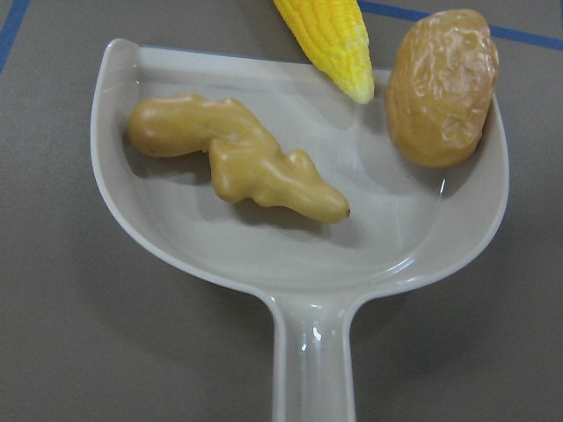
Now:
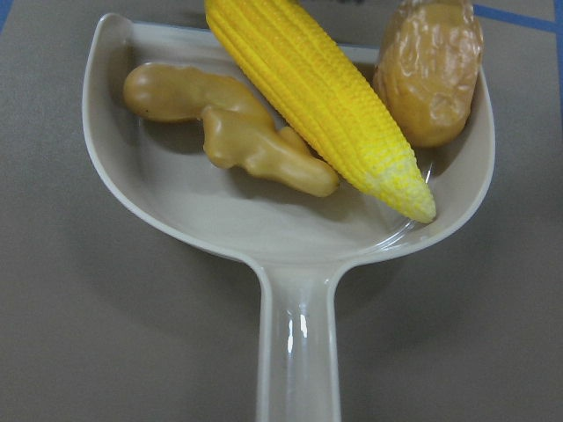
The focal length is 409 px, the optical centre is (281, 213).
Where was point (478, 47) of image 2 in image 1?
[494, 71]
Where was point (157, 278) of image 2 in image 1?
[164, 306]
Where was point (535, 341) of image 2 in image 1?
[551, 368]
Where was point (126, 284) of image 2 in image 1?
[133, 313]
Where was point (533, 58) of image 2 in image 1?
[544, 76]
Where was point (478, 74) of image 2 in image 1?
[491, 98]
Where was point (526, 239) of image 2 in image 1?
[540, 262]
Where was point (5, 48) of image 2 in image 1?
[12, 74]
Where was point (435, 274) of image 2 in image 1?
[447, 300]
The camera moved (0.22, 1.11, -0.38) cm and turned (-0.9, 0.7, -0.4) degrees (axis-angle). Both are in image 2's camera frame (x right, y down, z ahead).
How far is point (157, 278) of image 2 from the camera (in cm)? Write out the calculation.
In image 1: (164, 306)
Lens distortion: small
Corrected for the turn = (164, 306) rotated by (0.9, -0.7, 0.4) degrees = (158, 299)
Parallax in y = 299 - 278 = 21 px
Pixels from centre = 299 - 213 = 86 px
Depth = (focal length * move down - pixels from centre * move ahead) / parallax = (409 * 1.11 - 86 * (-0.38)) / 21 = (453.99 - (-32.68)) / 21 = 486.67 / 21 = 23.2 cm
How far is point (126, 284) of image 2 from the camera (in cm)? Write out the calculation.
In image 1: (133, 313)
Lens distortion: small
Corrected for the turn = (133, 313) rotated by (0.9, -0.7, 0.4) degrees = (127, 306)
Parallax in y = 306 - 284 = 22 px
Pixels from centre = 306 - 213 = 93 px
Depth = (focal length * move down - pixels from centre * move ahead) / parallax = (409 * 1.11 - 93 * (-0.38)) / 22 = (453.99 - (-35.34)) / 22 = 489.33 / 22 = 22.2 cm
